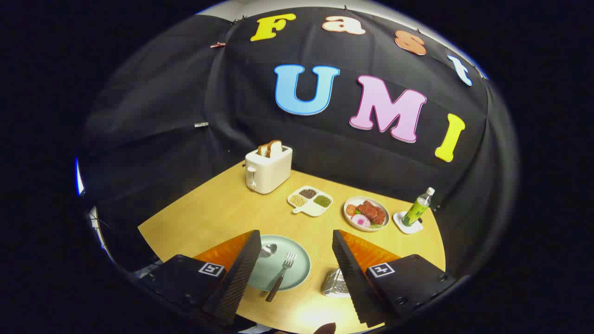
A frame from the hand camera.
Say how far the spoon at (268, 250) is from the fork at (281, 274). (in mm)
Answer: The distance is about 90 millimeters.
Say how far the white toaster at (267, 169) is from the green bottle at (418, 207). (in mm)
Answer: The distance is about 589 millimeters.
Say how far the pale green plate at (297, 257) is from the spot at (412, 102). (in mm)
Answer: The distance is about 834 millimeters.
Say how far the spot at (317, 219) is from the spot at (210, 218). (in mm)
Answer: The distance is about 378 millimeters.
Say how far the spot at (375, 269) is from the spot at (257, 190). (in mm)
Answer: The distance is about 579 millimeters.
Say how far the spot at (341, 68) is from the spot at (296, 124). (in mm)
Answer: The distance is about 393 millimeters.
